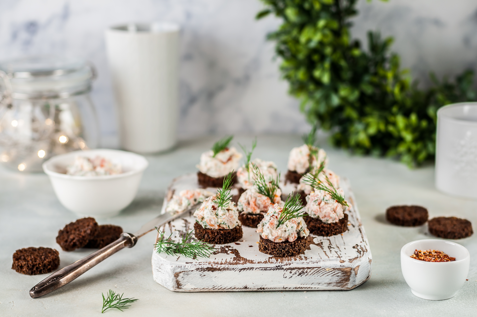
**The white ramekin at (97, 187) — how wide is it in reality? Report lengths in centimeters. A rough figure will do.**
9 centimeters.

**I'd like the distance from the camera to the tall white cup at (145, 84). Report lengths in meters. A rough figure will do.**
0.97 meters.

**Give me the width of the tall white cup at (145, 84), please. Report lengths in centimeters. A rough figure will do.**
8 centimeters.

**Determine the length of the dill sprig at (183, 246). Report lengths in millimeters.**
50 millimeters.

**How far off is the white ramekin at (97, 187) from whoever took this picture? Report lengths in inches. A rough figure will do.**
30 inches.

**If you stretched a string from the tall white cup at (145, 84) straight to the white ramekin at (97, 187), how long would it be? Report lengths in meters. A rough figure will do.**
0.25 meters.

